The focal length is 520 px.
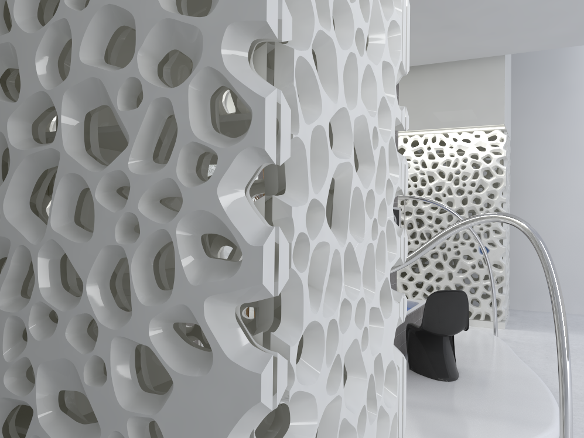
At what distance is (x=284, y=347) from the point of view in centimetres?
117

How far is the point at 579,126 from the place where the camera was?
31.6 feet

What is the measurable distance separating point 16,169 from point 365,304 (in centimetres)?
109

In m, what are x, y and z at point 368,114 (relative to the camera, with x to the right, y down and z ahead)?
(0.25, -0.34, 1.68)

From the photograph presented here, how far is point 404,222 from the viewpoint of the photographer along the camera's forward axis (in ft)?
24.7

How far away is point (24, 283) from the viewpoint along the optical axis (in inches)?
59.0

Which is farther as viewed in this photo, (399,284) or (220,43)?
(399,284)

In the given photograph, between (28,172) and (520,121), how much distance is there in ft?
33.5

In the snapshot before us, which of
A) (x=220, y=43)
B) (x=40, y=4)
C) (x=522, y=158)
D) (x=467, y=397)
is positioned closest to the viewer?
(x=220, y=43)

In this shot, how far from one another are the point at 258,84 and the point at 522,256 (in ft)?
32.9

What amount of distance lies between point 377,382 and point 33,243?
122 cm

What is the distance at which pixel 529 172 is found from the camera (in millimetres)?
9984

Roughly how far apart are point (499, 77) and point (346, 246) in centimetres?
728

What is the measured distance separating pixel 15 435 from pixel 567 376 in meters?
2.46

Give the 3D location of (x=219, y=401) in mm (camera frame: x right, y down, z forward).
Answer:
(-152, 383, 1088)

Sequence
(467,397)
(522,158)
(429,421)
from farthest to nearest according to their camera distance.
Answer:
(522,158) → (467,397) → (429,421)

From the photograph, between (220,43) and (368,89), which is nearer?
(220,43)

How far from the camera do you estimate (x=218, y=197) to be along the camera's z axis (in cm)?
110

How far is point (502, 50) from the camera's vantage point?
714cm

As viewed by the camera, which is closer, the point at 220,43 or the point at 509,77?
the point at 220,43

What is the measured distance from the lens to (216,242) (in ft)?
8.12

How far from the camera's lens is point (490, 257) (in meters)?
8.16

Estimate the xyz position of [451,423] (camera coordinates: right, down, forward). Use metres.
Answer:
(1.14, 1.47, 3.74)
